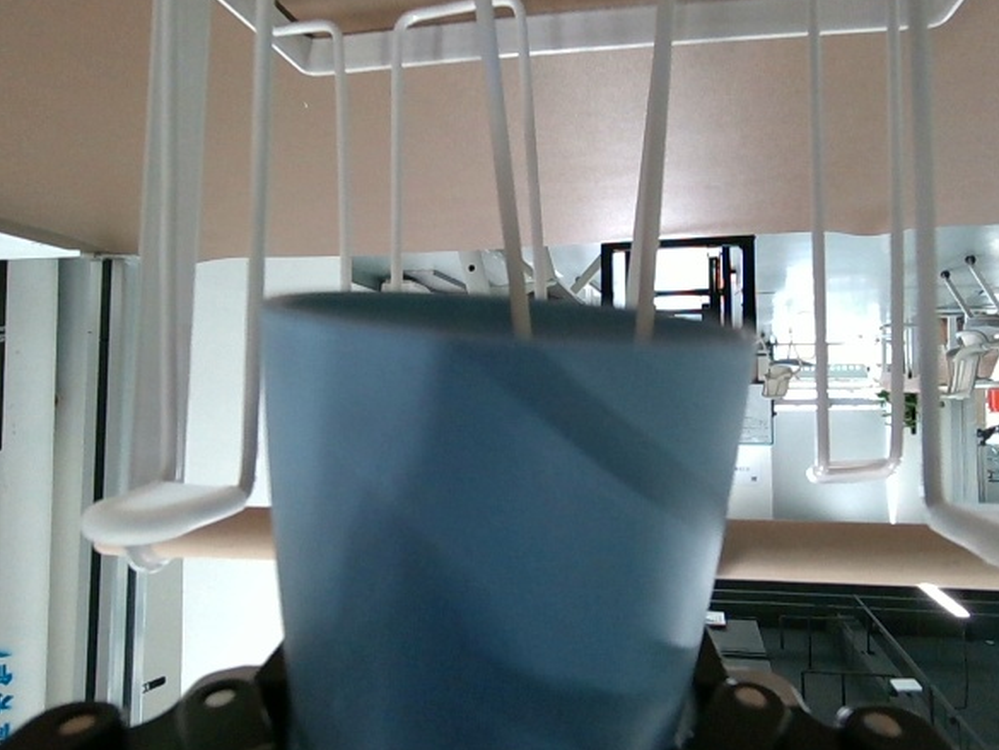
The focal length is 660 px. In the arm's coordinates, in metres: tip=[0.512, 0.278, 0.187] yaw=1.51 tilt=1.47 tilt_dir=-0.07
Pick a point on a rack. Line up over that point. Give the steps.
Rack: at (748, 21)
Spot straight below the gripper: above the image
Error right in the image ≈ 0.076 m
Error up in the image ≈ -0.053 m
Image right, in the arm's axes = (cos(yaw), sin(yaw)) = (cos(1.51), sin(1.51)) = (0.061, 0.998)
Image up, in the arm's axes = (-sin(yaw), cos(yaw)) = (-0.998, 0.061)
Move = error right × image right + error up × image up = 0.076 × (0.061, 0.998) + (-0.053) × (-0.998, 0.061) = (0.058, 0.073) m
Goal = tip + move = (0.512, 0.278) + (0.058, 0.073) = (0.570, 0.351) m
Distance to move = √(0.058² + 0.073²) = 0.093 m
Lined up before the move (within 0.02 m)? 0.093 ≥ 0.02, so no
